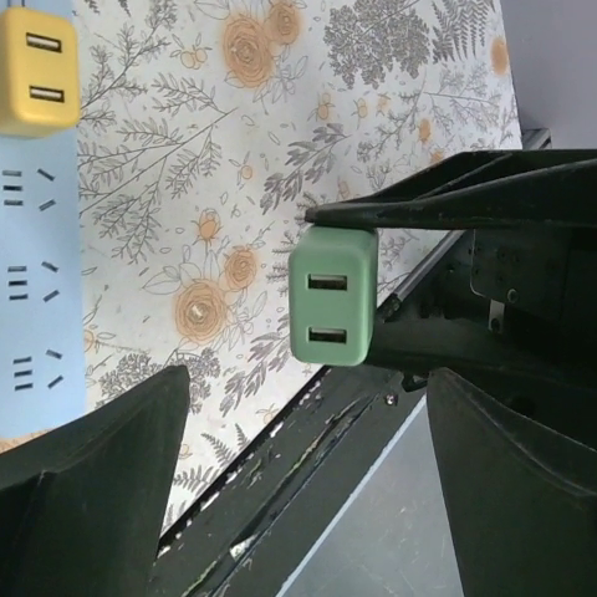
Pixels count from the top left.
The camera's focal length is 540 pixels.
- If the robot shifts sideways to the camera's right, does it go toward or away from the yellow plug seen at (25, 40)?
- Away from.
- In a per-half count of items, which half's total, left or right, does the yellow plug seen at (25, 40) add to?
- Left.
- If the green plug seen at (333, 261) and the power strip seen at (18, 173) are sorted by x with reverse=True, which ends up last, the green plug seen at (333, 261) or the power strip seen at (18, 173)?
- The power strip.
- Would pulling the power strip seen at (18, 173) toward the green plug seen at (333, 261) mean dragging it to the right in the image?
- Yes.
